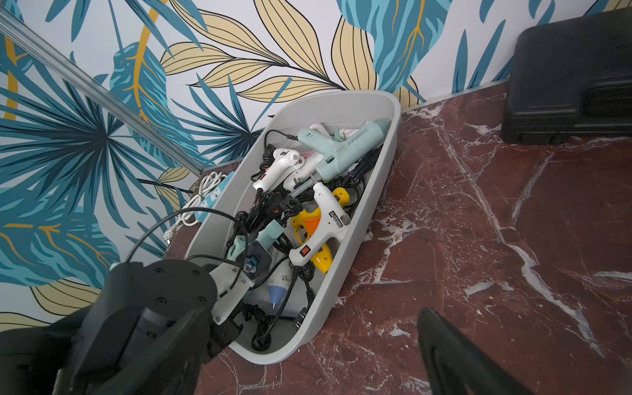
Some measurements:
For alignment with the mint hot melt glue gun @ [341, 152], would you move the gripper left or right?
right
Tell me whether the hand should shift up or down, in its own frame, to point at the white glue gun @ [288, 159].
down
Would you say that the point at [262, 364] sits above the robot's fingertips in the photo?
No
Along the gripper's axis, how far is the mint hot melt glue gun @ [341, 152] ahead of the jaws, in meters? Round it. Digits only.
0.34
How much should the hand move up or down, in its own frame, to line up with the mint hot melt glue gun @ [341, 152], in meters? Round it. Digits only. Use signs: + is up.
-0.03
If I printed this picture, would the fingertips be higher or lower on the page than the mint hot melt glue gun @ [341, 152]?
Lower
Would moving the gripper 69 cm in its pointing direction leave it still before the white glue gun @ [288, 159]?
No
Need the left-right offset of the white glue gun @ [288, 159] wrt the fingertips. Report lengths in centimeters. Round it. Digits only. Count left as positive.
5
